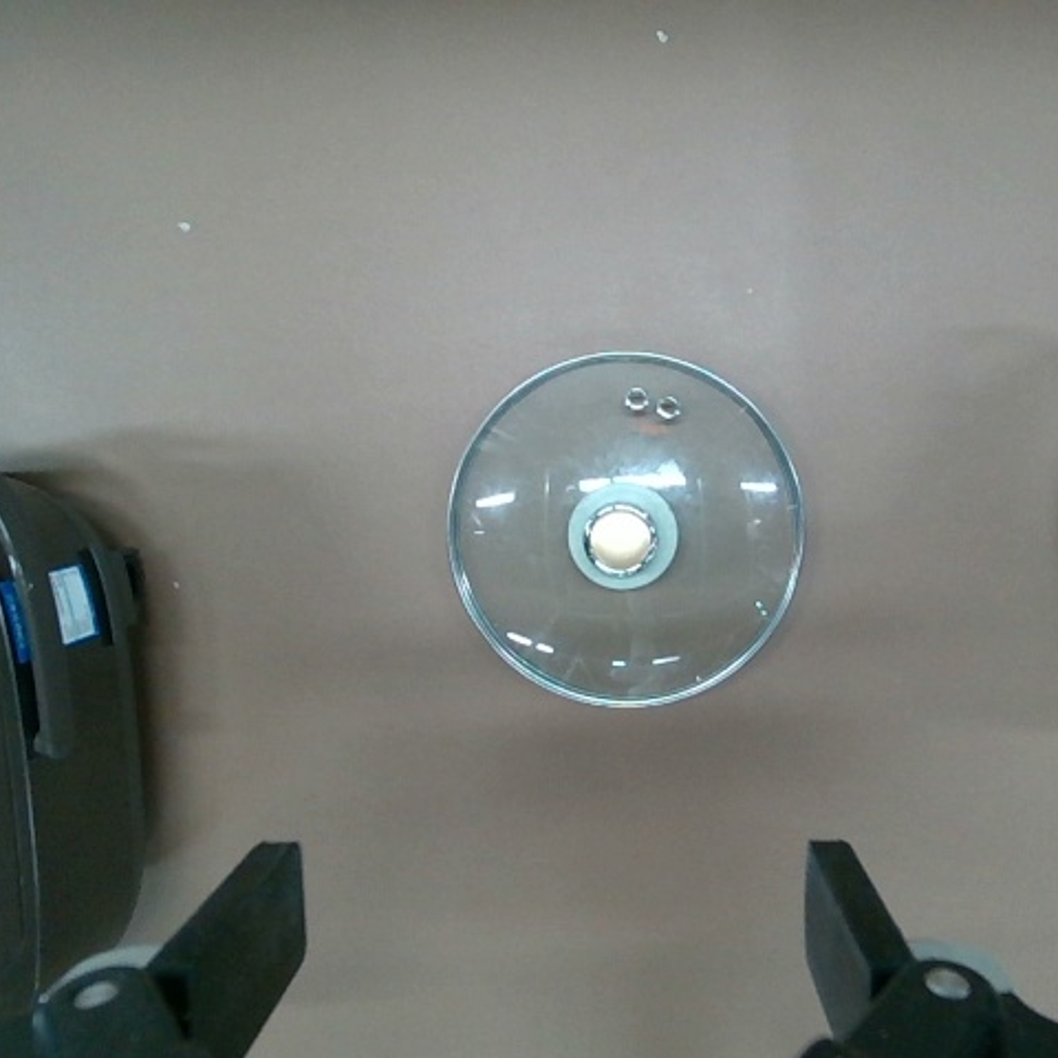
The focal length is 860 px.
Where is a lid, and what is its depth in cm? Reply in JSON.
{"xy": [627, 523], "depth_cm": 51.9}
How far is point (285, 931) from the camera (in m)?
0.145
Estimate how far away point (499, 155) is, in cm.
55.3
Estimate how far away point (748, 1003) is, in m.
0.606
